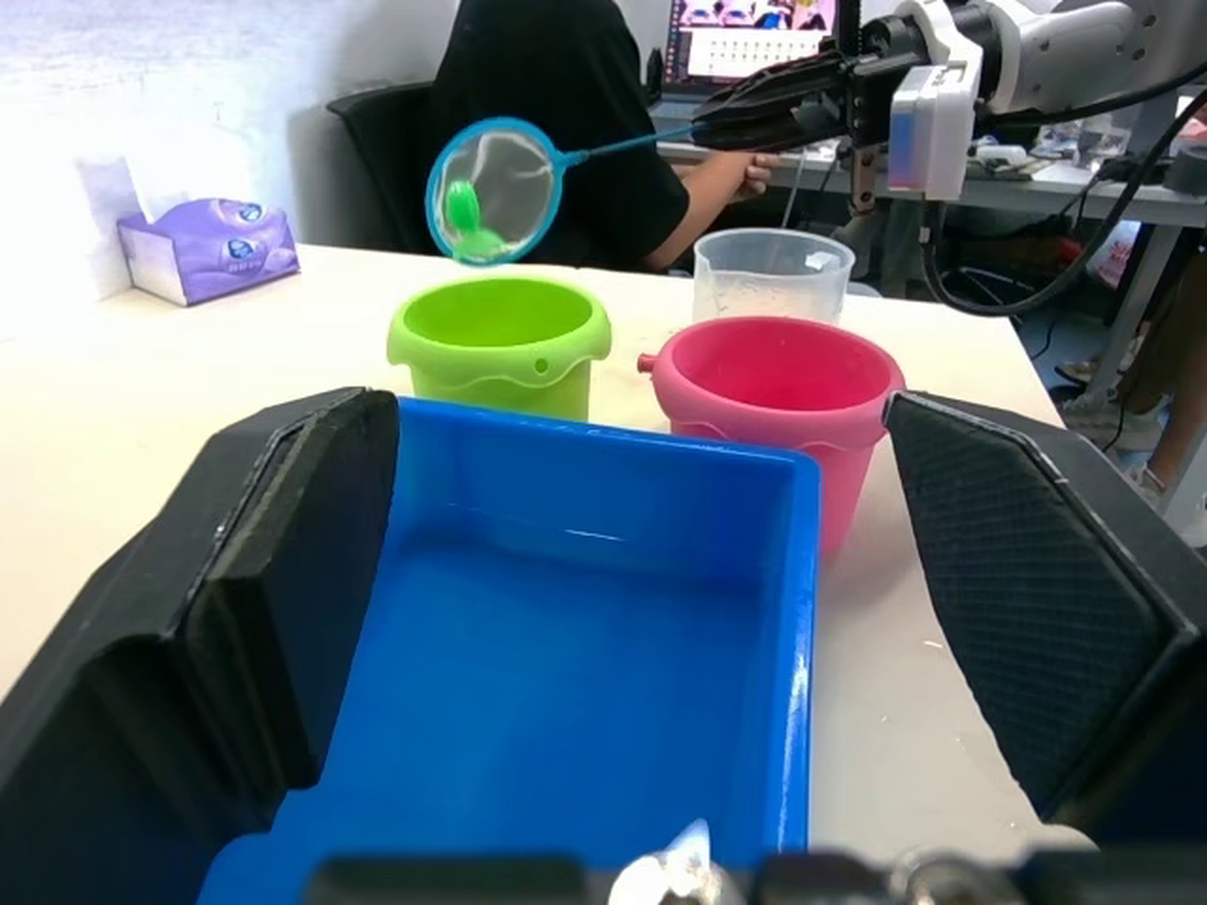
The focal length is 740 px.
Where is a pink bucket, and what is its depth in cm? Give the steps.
Position in the image: (768, 381)
Opposite edges: (695, 324), (868, 464)
Size in the image = √((868 − 695)² + (464 − 324)²) = 223 px
True size ≈ 10.3 cm
Distance from the camera = focal length × true size / size in the image = 740 × 10.3 / 223 = 34.2 cm
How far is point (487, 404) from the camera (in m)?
0.35
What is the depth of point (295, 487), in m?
0.06
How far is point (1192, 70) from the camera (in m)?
0.30
